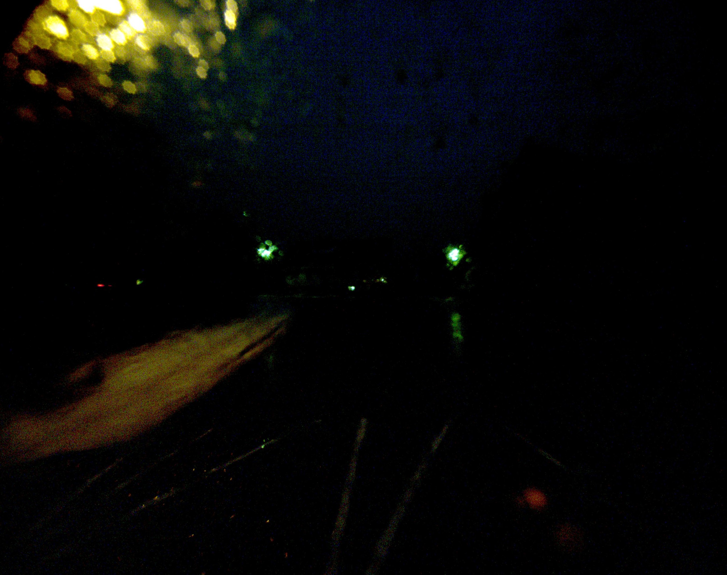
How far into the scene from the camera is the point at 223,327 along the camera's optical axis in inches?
354

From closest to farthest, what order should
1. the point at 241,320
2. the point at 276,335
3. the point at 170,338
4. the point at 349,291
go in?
the point at 170,338
the point at 276,335
the point at 241,320
the point at 349,291

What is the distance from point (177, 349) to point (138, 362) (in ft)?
3.06

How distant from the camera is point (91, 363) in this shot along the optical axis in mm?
5060

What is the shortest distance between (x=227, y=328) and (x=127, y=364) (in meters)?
4.12

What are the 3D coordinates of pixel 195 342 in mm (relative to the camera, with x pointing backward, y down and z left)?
(-6883, 1416, 4580)

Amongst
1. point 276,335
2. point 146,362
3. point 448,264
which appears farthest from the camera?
point 448,264

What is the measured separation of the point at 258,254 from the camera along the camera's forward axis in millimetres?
42468

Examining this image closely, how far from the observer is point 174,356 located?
225 inches

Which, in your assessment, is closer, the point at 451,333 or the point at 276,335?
the point at 451,333

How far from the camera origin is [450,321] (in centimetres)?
1078

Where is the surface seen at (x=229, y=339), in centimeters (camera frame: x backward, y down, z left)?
(-733, 142, 389)

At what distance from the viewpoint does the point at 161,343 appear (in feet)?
22.4

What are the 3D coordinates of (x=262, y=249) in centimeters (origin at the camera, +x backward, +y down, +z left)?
(-4629, -736, 1853)

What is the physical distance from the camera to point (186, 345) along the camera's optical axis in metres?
6.53

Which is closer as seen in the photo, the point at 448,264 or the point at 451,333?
the point at 451,333

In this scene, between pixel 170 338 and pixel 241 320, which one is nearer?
pixel 170 338

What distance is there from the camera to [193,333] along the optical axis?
817 centimetres

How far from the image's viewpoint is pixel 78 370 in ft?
15.7

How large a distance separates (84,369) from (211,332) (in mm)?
3365

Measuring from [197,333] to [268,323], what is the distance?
10.1 ft

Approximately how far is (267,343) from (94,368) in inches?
140

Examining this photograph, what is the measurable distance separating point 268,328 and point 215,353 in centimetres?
347
